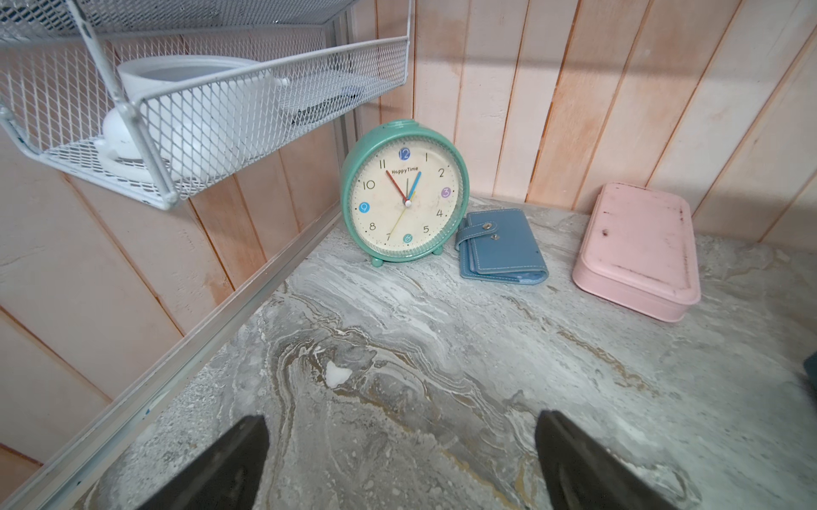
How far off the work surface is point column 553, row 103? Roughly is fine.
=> It's 108 millimetres up.
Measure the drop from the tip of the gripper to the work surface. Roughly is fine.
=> The tips are 99 millimetres up.
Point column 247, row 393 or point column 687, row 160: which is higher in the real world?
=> Point column 687, row 160 is higher.
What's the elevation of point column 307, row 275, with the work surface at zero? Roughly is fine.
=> It's 0 millimetres up.
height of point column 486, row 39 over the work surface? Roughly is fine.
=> It's 169 millimetres up.
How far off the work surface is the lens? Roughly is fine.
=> The camera is at 199 millimetres.
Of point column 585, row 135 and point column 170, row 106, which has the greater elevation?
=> Point column 170, row 106 is higher.
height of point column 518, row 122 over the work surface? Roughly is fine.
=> It's 83 millimetres up.
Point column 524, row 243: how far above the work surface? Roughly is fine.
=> It's 20 millimetres up.
